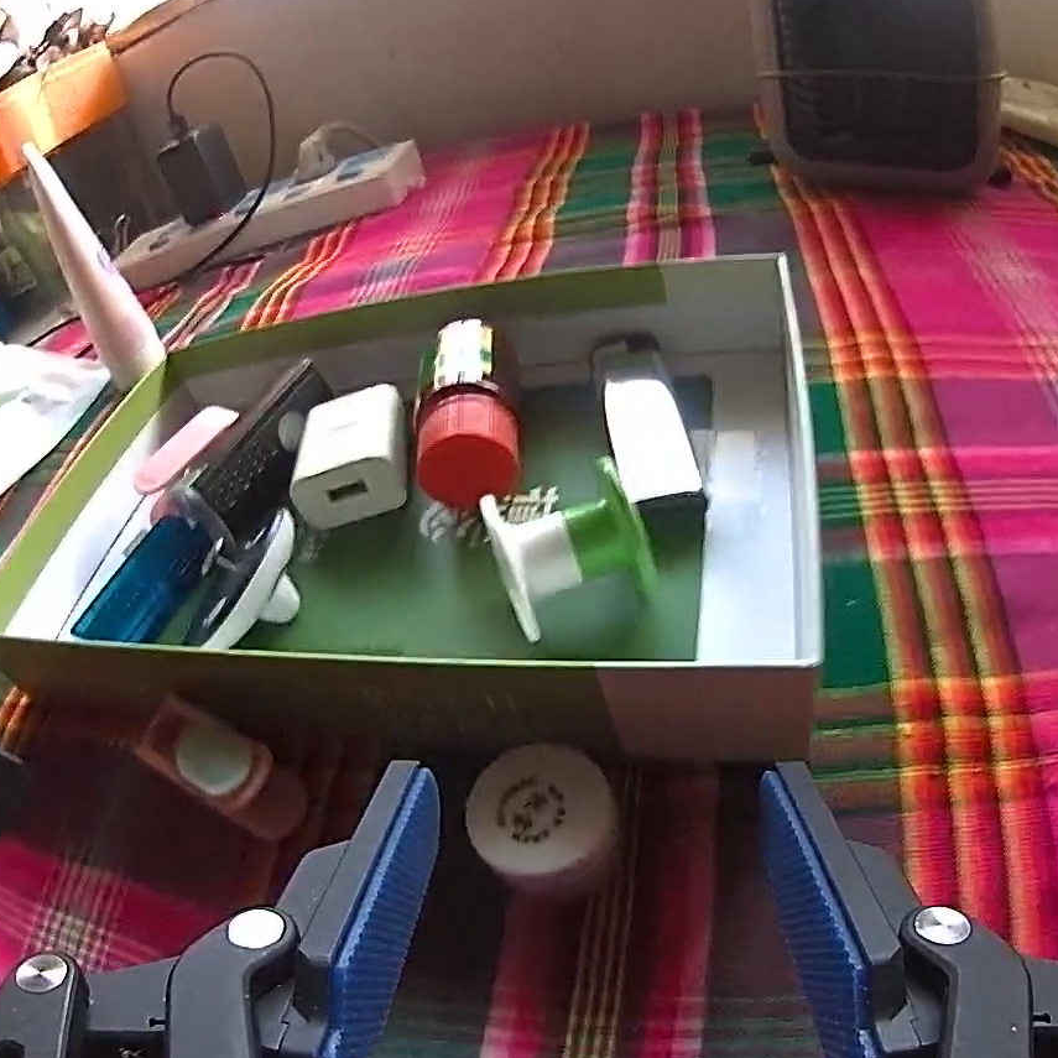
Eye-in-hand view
The real width of the white round cap at (543, 804) is roughly 1.1 in.
A string stretched from the shallow green-rimmed box at (735, 698) to the white round cap at (543, 804) would measure 1.5 in.
